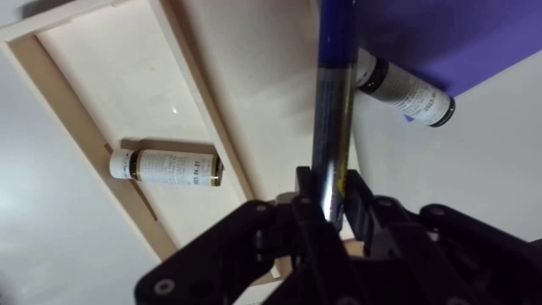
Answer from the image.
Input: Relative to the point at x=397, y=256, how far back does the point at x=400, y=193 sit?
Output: 17.7 cm.
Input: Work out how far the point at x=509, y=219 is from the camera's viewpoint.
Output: 29.3 cm.
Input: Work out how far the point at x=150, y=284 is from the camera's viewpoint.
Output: 8.1 cm.
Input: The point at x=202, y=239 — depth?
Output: 10.1 cm.
